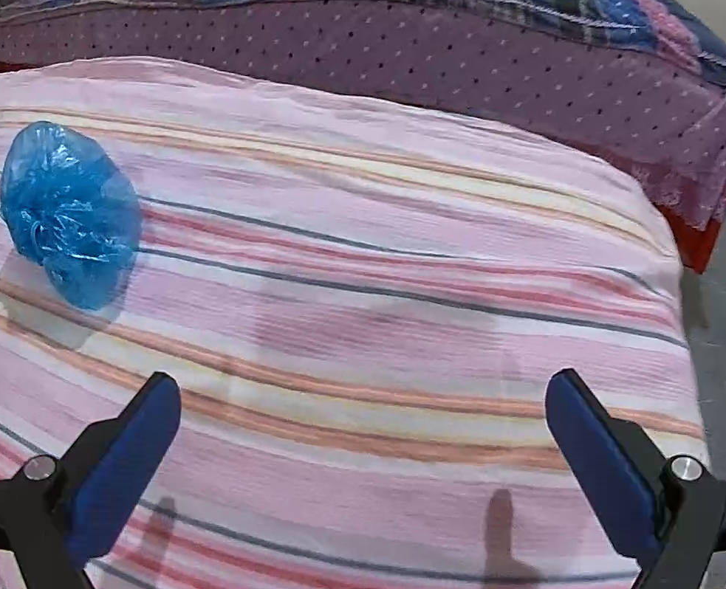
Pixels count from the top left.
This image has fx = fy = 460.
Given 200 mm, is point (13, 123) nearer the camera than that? No.
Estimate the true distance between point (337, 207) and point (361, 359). They're about 79 mm apart.
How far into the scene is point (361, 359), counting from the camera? I'd say 165 mm.
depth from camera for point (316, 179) 219 mm or so.
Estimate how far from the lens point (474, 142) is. It's 241 mm away.
